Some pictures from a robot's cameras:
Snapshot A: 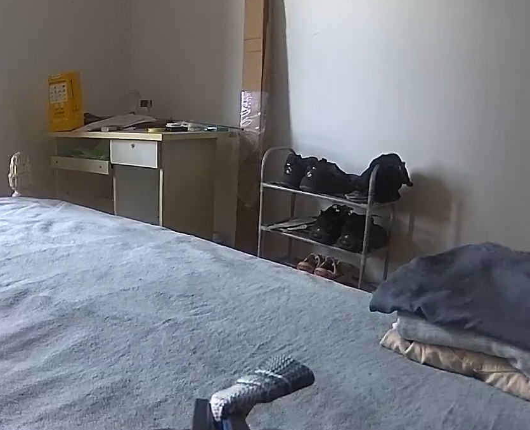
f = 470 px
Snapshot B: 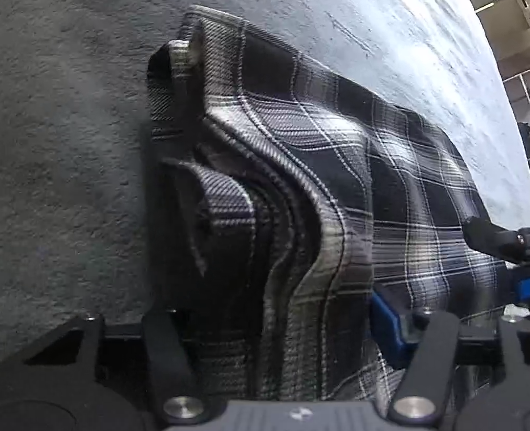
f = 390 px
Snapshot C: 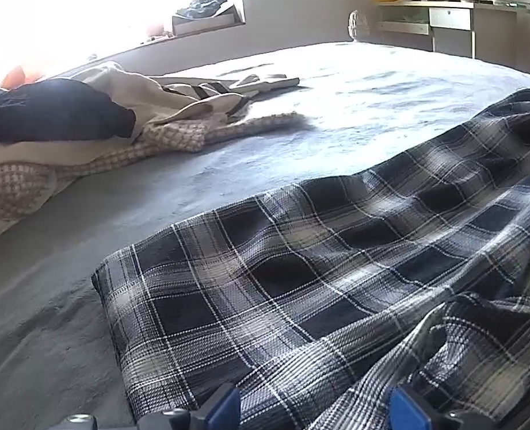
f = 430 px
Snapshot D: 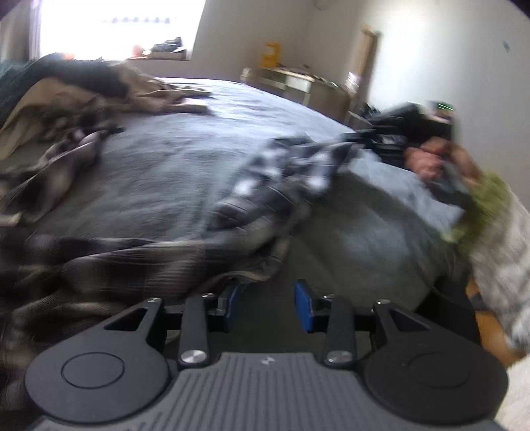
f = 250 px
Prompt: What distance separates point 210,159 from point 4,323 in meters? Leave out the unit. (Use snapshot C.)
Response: 0.31

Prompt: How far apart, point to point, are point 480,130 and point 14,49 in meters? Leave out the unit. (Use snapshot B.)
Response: 0.53

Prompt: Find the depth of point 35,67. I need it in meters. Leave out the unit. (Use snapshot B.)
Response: 0.12

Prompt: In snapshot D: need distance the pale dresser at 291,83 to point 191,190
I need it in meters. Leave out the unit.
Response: 2.01

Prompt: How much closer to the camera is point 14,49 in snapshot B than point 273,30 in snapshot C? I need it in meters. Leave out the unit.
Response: 2.11

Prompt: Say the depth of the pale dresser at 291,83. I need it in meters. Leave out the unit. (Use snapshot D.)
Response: 1.88

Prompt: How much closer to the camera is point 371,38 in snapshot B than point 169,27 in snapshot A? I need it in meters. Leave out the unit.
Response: 1.84

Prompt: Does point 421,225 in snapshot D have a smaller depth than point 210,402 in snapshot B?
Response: no

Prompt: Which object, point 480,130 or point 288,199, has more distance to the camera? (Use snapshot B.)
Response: point 480,130

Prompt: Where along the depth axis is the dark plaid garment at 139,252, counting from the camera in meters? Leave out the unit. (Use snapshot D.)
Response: 0.15

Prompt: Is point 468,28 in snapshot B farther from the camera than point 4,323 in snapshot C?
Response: yes

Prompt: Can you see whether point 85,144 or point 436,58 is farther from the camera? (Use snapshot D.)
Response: point 436,58

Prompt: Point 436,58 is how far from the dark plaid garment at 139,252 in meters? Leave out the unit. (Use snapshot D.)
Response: 2.11

